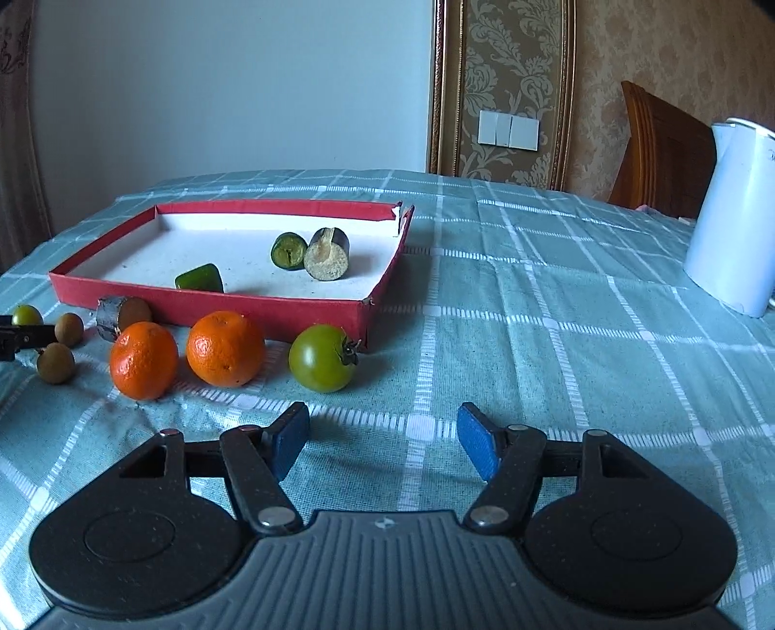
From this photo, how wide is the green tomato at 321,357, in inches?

1.3 in

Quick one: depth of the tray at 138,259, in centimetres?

32.1 cm

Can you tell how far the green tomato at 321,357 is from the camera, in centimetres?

17.2 cm

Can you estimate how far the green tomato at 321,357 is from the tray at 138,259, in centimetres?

28.8 cm

